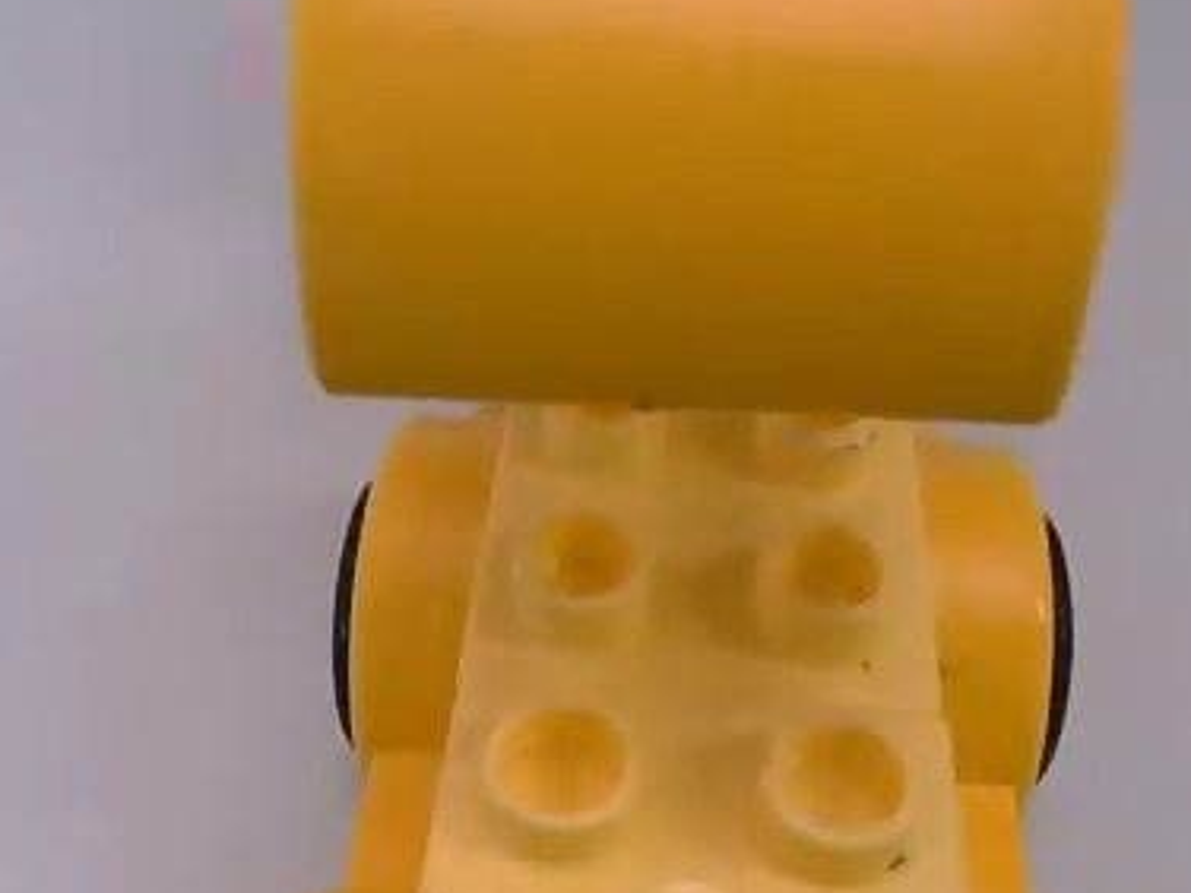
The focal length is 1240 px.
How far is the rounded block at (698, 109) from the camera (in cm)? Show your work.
True size ≈ 3.6 cm
Endpoints: (292, 109), (1119, 109)
Size in pixels = 1119 - 292 = 827 px
Depth = focal length · true size / size in pixels = 1240 · 3.6 / 827 = 5.4 cm
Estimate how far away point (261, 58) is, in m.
0.213
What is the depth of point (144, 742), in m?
0.124
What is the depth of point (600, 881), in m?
0.068
